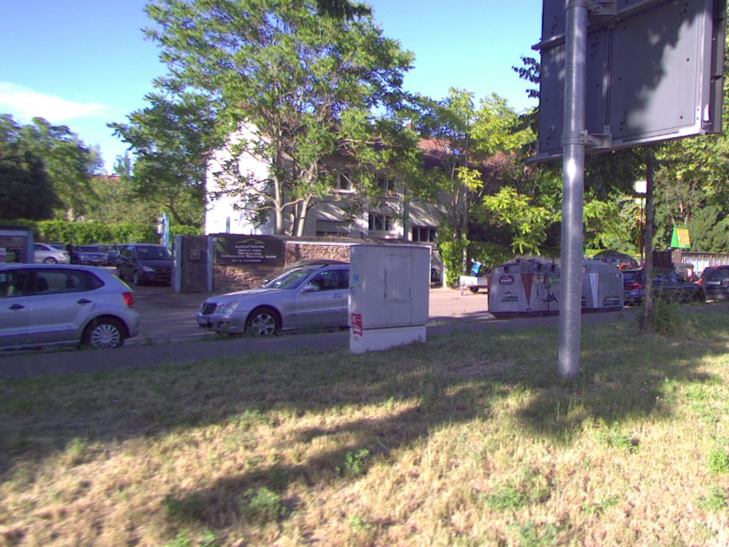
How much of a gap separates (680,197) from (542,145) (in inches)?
2229

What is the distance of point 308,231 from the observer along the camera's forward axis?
3254 centimetres

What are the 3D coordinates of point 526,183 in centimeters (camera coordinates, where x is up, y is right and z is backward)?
(516, 964, -3529)

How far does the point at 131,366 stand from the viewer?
7726mm

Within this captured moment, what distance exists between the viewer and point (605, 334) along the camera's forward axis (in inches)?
361

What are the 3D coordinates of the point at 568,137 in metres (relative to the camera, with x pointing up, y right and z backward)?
(1.34, 2.09, -6.01)

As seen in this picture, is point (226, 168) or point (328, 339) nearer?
point (328, 339)

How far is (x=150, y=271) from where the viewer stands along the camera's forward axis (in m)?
26.0

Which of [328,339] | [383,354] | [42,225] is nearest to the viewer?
[383,354]

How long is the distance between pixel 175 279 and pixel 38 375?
17584 millimetres

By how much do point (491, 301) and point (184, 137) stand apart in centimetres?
1455

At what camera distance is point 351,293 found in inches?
329

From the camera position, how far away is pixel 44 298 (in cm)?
980

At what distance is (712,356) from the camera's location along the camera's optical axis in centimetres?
743

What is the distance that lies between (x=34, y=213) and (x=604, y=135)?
73080 millimetres

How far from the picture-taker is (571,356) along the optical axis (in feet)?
24.7

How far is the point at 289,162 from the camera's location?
31793 mm

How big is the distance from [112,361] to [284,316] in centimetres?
409

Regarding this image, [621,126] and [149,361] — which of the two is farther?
[149,361]

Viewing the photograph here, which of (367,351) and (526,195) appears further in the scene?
(526,195)

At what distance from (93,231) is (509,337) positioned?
59497mm

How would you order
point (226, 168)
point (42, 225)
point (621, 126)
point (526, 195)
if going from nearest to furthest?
point (621, 126), point (226, 168), point (526, 195), point (42, 225)

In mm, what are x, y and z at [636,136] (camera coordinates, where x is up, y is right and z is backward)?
(1359, 2801, -5949)
